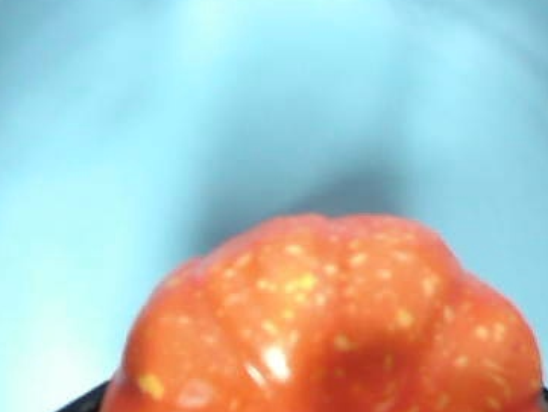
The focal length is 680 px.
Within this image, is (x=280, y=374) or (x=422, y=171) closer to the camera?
(x=280, y=374)

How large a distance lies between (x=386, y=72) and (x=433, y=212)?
1.44 inches

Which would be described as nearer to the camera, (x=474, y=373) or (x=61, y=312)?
(x=474, y=373)

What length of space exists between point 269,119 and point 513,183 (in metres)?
0.063

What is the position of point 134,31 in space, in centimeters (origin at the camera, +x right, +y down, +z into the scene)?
(-3.3, -4.1, 17.0)

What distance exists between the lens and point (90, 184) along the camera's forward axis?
0.567 feet

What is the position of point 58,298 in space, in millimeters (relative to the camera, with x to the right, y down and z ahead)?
(-53, 23, 171)

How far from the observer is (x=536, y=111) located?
165 mm

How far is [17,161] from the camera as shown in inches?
6.69

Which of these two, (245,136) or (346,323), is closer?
(346,323)

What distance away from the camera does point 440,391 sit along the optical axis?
0.092 meters

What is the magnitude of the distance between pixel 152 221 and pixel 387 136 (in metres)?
0.062

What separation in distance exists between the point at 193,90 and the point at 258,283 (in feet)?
0.289

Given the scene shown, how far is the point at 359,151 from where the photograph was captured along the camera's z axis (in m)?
0.172

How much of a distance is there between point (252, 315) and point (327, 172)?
0.082m

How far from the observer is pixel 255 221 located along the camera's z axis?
172mm

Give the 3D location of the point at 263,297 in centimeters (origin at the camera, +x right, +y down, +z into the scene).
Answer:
(-0.2, 1.3, 9.6)

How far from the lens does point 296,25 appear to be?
0.172 meters

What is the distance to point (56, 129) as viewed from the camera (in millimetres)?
171

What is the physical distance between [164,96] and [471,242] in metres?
0.084

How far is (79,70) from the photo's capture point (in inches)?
6.67
